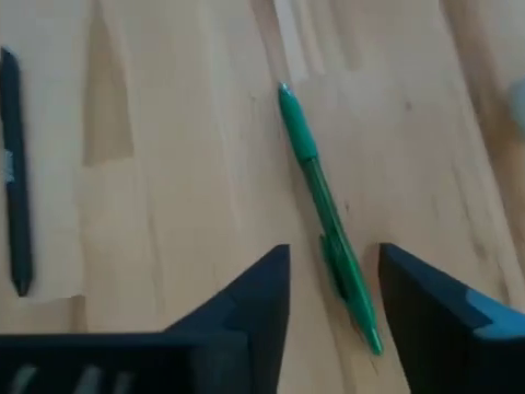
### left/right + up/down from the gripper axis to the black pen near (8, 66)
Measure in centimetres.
Left 18.7 centimetres, up 5.5 centimetres

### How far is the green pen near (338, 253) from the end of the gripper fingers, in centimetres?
6.5 centimetres

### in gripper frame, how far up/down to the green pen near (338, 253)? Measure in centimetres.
Down 3.0 centimetres

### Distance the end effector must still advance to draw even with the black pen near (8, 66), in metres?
0.126 metres

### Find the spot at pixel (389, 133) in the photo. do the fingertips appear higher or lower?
Lower

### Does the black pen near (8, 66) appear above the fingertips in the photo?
Yes

